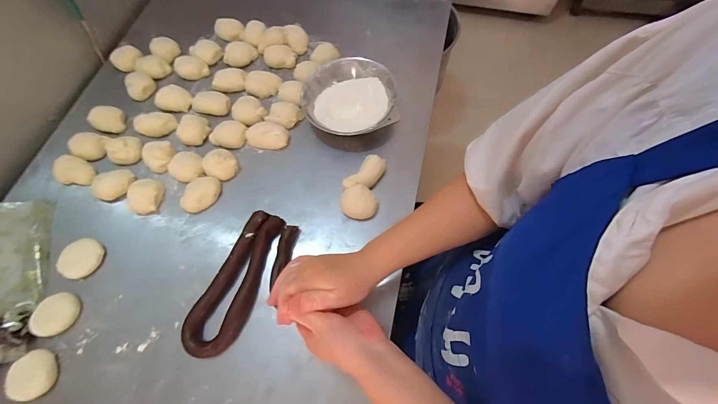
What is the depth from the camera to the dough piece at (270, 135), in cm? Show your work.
Edge pixels: (245, 133), (289, 138)
Actual size across the view ≈ 9.1 cm
Apparent size = √((289 − 245)² + (138 − 133)²) = 44 px
Focal length ≈ 320 px
Distance = focal length × actual size ÷ apparent size = 320 × 9.1 ÷ 44 = 66.2 cm
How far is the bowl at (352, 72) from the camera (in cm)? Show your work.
Edge pixels: (302, 97), (396, 97)
Actual size across the view ≈ 19.7 cm
Apparent size = 396 − 302 = 94 px
Distance = focal length × actual size ÷ apparent size = 320 × 19.7 ÷ 94 = 67.1 cm
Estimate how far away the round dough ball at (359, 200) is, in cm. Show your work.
Edge pixels: (339, 202), (378, 202)
Actual size across the view ≈ 7.0 cm
Apparent size = 378 − 339 = 39 px
Distance = focal length × actual size ÷ apparent size = 320 × 7.0 ÷ 39 = 57.4 cm
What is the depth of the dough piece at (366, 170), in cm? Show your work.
Edge pixels: (378, 155), (345, 188)
Actual size across the view ≈ 8.8 cm
Apparent size = √((378 − 345)² + (188 − 155)²) = 47 px
Distance = focal length × actual size ÷ apparent size = 320 × 8.8 ÷ 47 = 59.9 cm
